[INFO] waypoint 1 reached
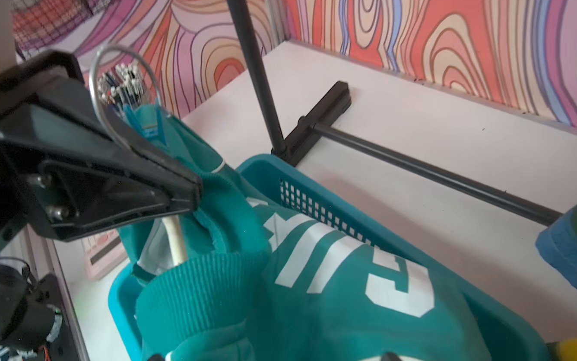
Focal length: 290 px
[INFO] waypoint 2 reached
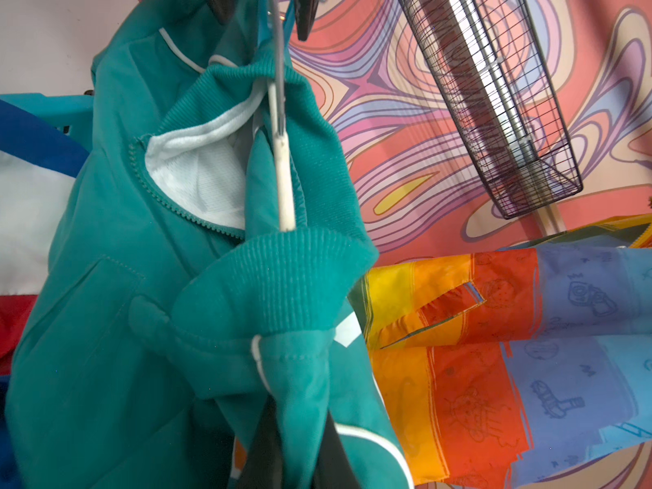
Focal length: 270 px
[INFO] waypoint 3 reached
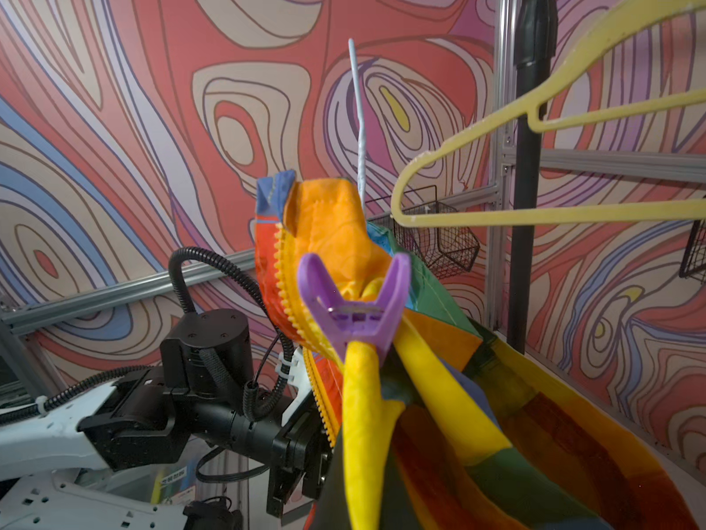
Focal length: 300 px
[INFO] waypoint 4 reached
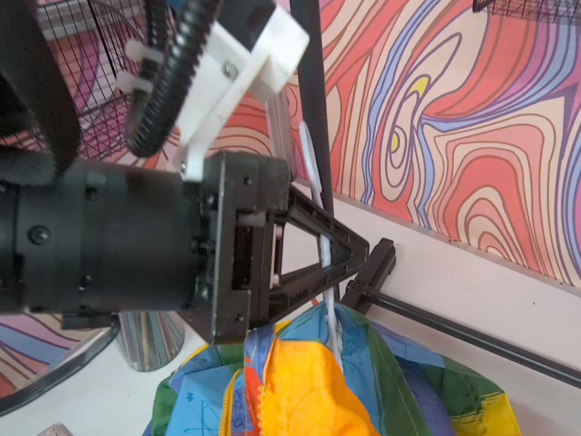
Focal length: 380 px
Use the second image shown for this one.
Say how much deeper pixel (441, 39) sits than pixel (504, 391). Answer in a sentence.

From the camera, pixel (441, 39) is more distant than pixel (504, 391) by 293 mm.

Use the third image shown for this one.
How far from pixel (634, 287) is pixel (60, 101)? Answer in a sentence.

The vector from pixel (60, 101) to pixel (634, 287) has a length of 979 mm.

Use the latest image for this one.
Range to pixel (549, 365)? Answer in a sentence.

Pixel (549, 365) is at a depth of 429 mm.

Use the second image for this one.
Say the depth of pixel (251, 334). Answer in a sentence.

The estimated depth of pixel (251, 334) from the camera is 80 mm.

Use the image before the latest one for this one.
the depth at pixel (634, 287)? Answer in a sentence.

The estimated depth of pixel (634, 287) from the camera is 524 mm.

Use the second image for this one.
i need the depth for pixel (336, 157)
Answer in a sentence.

Relative to the camera, pixel (336, 157) sits at a depth of 146 mm.

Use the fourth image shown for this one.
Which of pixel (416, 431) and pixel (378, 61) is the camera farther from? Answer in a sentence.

For pixel (416, 431) versus pixel (378, 61), the deeper object is pixel (378, 61).

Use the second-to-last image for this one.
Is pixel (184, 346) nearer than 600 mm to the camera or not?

yes

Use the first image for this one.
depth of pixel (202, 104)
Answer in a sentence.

Judging by eye, pixel (202, 104) is 711 mm from the camera.

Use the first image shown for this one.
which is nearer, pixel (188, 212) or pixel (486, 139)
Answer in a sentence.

In the comparison between pixel (188, 212) and pixel (486, 139), the closer to the camera is pixel (188, 212).

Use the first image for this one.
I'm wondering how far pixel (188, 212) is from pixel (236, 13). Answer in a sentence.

Between pixel (236, 13) and pixel (188, 212), the distance is 283 mm.

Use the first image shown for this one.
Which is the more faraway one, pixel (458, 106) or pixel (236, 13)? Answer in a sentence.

Between pixel (458, 106) and pixel (236, 13), the more distant from the lens is pixel (458, 106).

